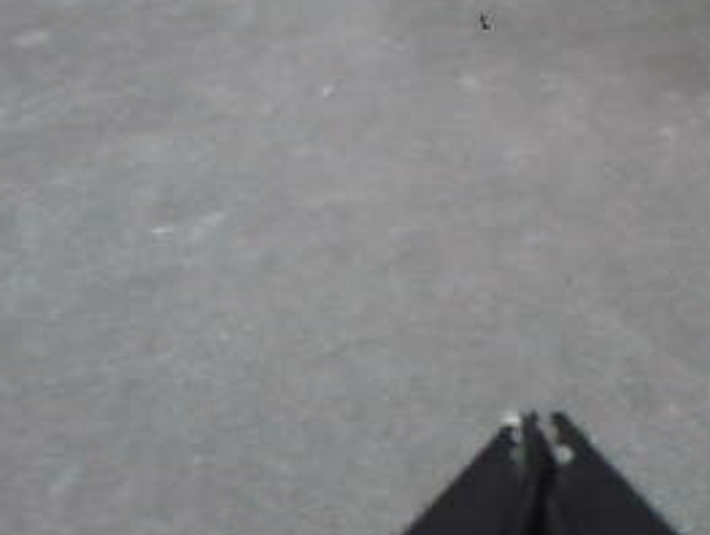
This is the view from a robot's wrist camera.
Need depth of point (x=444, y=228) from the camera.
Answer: 38.5 cm
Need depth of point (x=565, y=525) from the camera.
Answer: 10.2 cm
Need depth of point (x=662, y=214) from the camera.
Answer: 36.4 cm
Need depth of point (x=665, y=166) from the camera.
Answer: 38.6 cm
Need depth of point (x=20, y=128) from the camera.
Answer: 51.2 cm
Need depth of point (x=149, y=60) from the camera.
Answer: 54.1 cm
